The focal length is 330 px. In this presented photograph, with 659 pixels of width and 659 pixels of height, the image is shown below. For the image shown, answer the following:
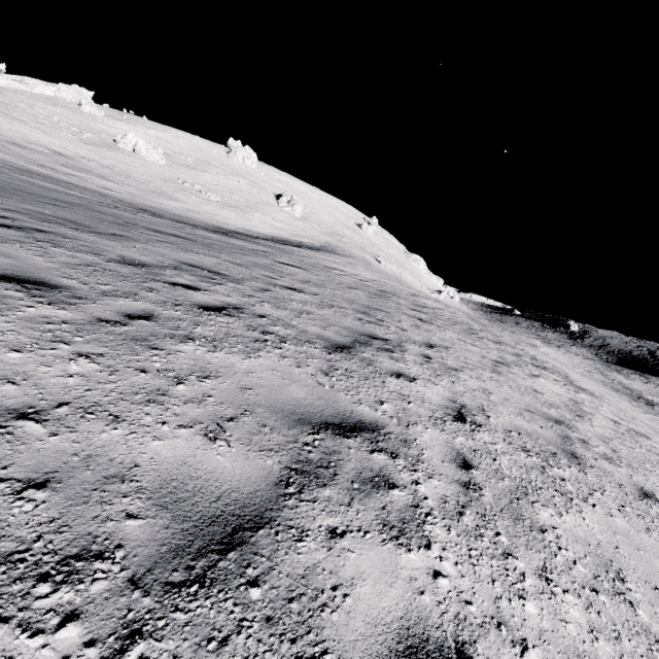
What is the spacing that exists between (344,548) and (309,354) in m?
3.04

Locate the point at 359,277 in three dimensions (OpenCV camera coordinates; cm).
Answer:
(186, -318, 2012)

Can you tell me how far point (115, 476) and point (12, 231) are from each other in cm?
603

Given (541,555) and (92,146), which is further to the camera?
(92,146)

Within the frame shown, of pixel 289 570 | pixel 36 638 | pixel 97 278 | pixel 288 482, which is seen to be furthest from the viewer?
pixel 97 278

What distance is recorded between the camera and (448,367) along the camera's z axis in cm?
744

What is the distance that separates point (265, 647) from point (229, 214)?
47972mm

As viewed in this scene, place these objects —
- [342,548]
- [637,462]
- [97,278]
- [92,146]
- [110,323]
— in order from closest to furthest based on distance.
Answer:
[342,548] → [110,323] → [97,278] → [637,462] → [92,146]

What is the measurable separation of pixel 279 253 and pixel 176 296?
1362 centimetres

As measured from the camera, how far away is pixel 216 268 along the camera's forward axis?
8375 mm

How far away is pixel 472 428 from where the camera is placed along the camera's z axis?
181 inches

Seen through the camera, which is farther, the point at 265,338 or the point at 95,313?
the point at 265,338

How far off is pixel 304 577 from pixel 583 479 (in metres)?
4.69

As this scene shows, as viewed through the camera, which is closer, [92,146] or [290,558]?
[290,558]

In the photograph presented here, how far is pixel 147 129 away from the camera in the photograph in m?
64.0

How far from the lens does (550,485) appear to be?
3.96m

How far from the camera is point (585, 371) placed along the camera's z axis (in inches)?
1913

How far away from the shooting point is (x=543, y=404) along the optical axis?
7922 millimetres

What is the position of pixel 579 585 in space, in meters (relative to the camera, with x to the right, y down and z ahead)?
(1.93, 1.98, 2.55)

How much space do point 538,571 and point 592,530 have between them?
1.47 m

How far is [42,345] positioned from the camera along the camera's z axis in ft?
9.22

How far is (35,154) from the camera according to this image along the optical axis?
1220 inches

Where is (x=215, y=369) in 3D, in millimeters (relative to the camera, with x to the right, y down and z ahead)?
(-1203, 419, 3482)
